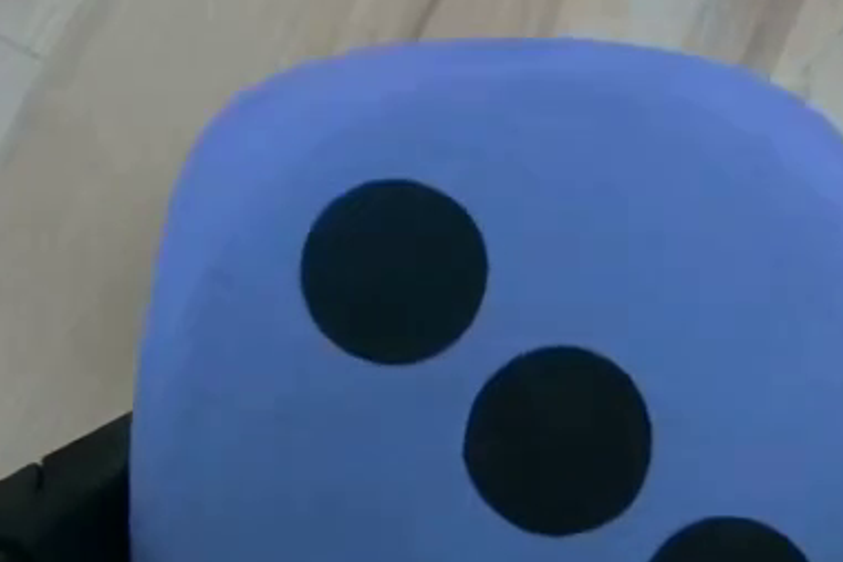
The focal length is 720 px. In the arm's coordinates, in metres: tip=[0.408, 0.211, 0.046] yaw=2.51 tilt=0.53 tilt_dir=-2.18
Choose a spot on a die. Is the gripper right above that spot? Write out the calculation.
Die: at (536, 432)
Where the gripper would land: (489, 404)
Error right in the picture ≈ 0.000 m
Error up in the picture ≈ -0.002 m
Picture right, in the arm's axes = (cos(yaw), sin(yaw)) = (cos(2.51), sin(2.51)) = (-0.807, 0.590)
Picture up, in the arm's axes = (-sin(yaw), cos(yaw)) = (-0.590, -0.807)
Move = error right · picture right + error up · picture up = 0.000 · (-0.807, 0.590) + (-0.002) · (-0.590, -0.807) = (0.001, 0.002) m
New position = tip + move = (0.408, 0.211) + (0.001, 0.002) = (0.409, 0.213) m
Length of the move = √(0.001² + 0.002²) = 0.002 m
Lined up (within 0.02 m)? 0.002 < 0.02, so yes
